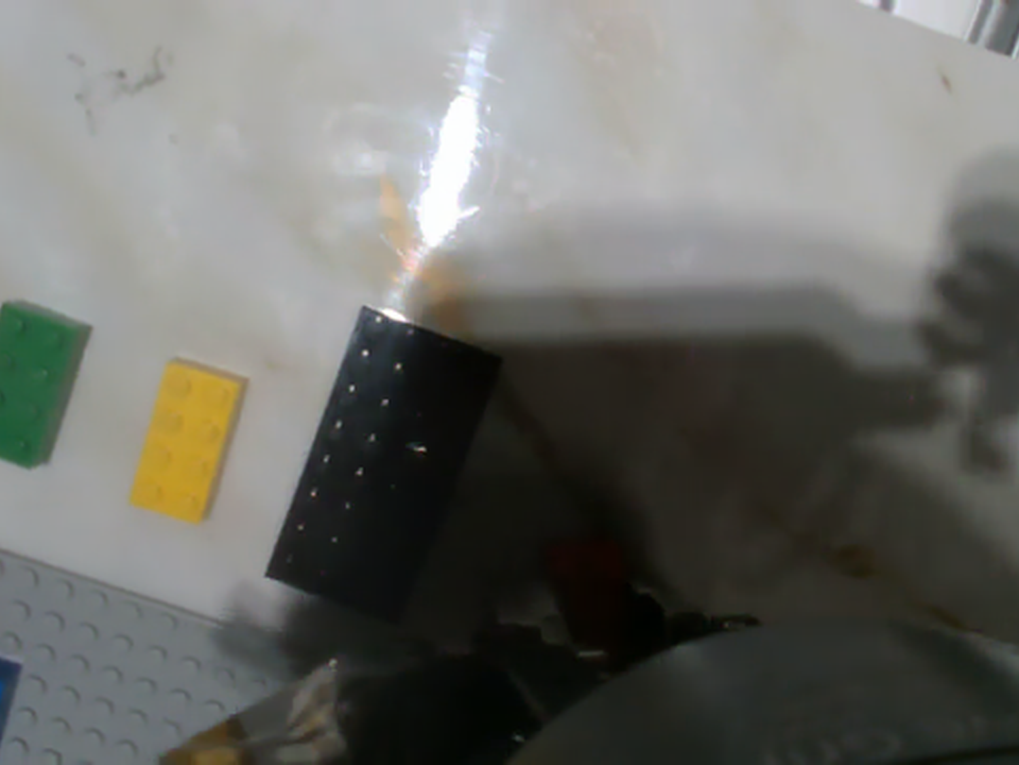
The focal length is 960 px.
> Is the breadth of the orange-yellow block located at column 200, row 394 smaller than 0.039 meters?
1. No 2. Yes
2. Yes
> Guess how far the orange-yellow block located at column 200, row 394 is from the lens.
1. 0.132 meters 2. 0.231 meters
2. 0.231 meters
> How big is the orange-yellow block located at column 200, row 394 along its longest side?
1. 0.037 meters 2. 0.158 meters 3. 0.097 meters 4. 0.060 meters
1. 0.037 meters
